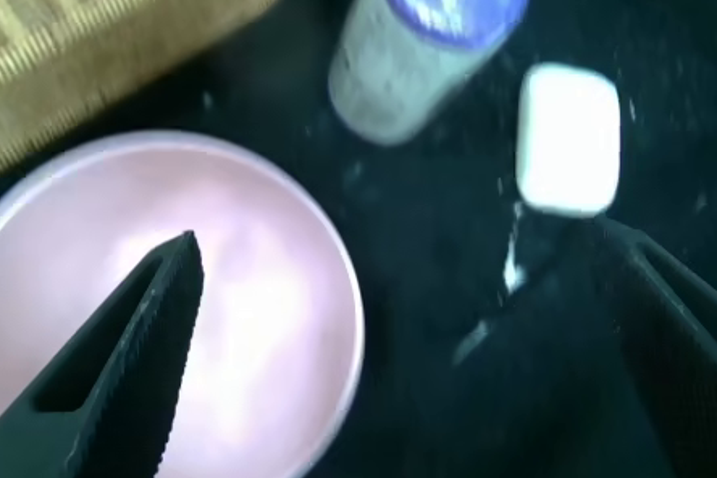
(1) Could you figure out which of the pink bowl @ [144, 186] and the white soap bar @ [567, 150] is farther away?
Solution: I'd go with the white soap bar.
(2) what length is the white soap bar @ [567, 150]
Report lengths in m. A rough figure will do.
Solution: 0.09 m.
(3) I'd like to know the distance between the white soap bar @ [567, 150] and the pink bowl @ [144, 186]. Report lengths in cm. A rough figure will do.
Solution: About 24 cm, straight-line.
